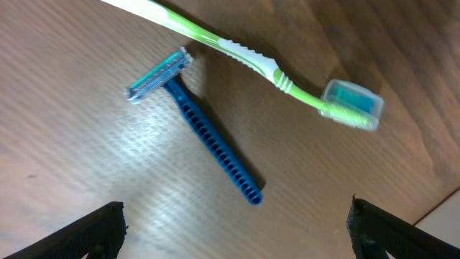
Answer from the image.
**From the fingertips, how far forward (along the gripper axis) is the blue disposable razor at (159,78)? [inches]**
2.5 in.

**distance gripper fingertips→the blue handle at (218,147)? [inches]**
2.6 in.

**For the blue disposable razor at (159,78), give the up-or-down offset from the gripper's boresight in the wrist image. [inches]**
Up by 1.6 in.

**The gripper needs to line up with the blue disposable razor at (159,78); what side-to-side move does that take? [inches]**
Left by 1.6 in.

